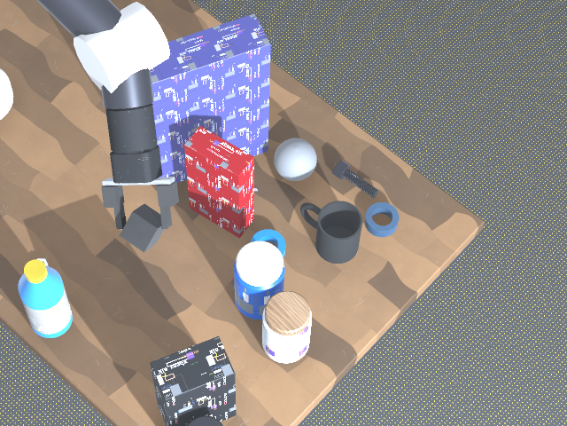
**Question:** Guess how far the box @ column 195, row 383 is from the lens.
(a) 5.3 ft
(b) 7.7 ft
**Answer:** (a) 5.3 ft

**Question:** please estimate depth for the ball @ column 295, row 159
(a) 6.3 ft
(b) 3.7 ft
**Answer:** (a) 6.3 ft

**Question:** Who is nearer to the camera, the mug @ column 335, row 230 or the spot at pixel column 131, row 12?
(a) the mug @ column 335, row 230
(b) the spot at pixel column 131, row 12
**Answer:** (b) the spot at pixel column 131, row 12

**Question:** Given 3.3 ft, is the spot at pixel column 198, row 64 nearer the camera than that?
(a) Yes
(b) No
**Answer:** (b) No

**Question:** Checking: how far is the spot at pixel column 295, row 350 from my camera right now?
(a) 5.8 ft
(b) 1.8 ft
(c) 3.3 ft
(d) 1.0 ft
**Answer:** (a) 5.8 ft

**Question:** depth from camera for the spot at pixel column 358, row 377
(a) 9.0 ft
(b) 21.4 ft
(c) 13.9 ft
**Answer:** (a) 9.0 ft

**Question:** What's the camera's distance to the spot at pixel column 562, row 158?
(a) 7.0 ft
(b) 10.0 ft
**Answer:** (b) 10.0 ft

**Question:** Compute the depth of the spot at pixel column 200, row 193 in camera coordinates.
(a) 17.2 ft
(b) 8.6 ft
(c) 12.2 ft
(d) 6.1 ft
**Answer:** (d) 6.1 ft

